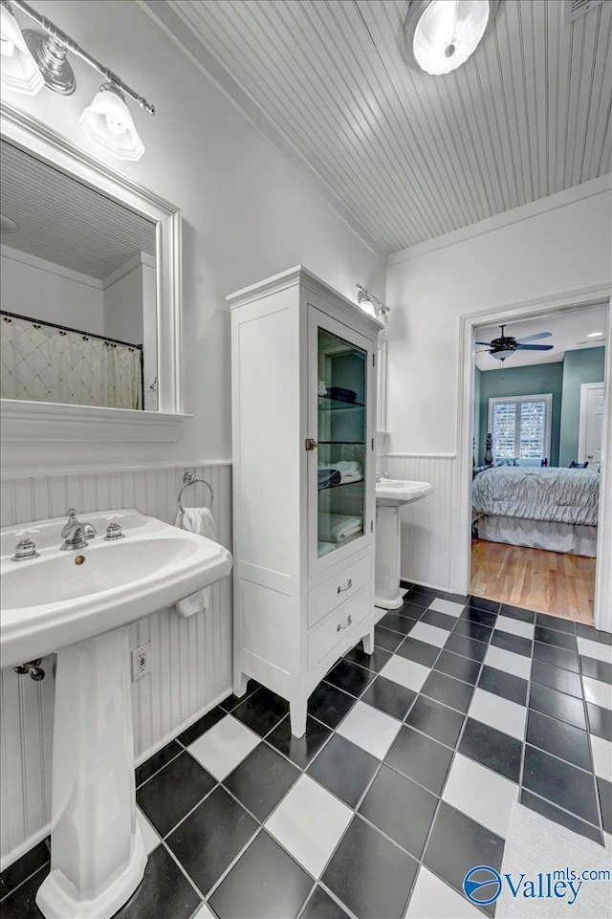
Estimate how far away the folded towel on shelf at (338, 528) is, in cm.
171.4
